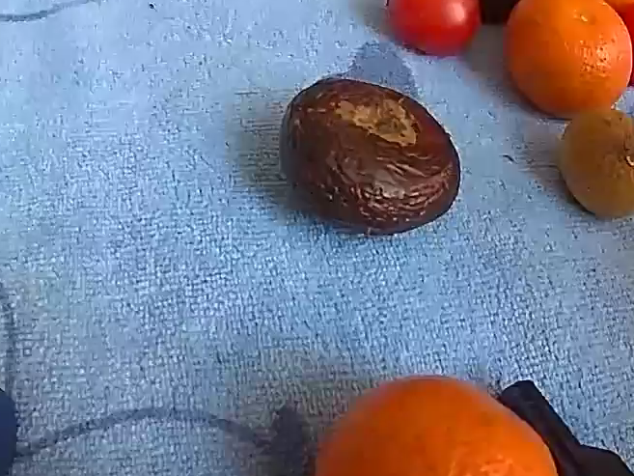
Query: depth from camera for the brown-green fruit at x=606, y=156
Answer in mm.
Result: 123 mm.
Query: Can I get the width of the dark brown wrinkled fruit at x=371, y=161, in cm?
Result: 4 cm.
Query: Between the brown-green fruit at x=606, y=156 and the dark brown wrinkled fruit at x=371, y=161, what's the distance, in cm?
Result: 6 cm.
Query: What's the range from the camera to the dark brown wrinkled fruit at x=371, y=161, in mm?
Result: 117 mm.
